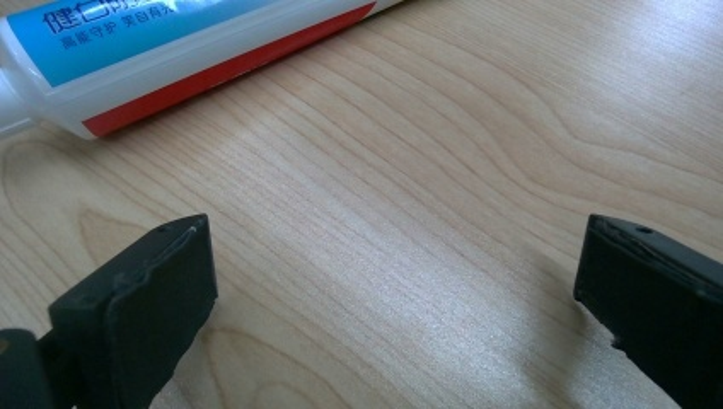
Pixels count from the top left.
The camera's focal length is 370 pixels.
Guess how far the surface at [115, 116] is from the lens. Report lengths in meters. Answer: Relative to the camera, the surface at [115, 116] sits at a depth of 0.112 m.
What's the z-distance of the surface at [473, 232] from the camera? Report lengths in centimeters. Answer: The range from the camera to the surface at [473, 232] is 10.8 cm.
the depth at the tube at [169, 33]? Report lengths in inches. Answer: From the viewpoint of this photo, the tube at [169, 33] is 4.3 in away.
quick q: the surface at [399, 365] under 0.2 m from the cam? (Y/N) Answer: Y
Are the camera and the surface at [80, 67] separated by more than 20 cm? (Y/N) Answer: N
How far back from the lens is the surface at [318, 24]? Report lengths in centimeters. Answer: The distance between the lens and the surface at [318, 24] is 13.2 cm.
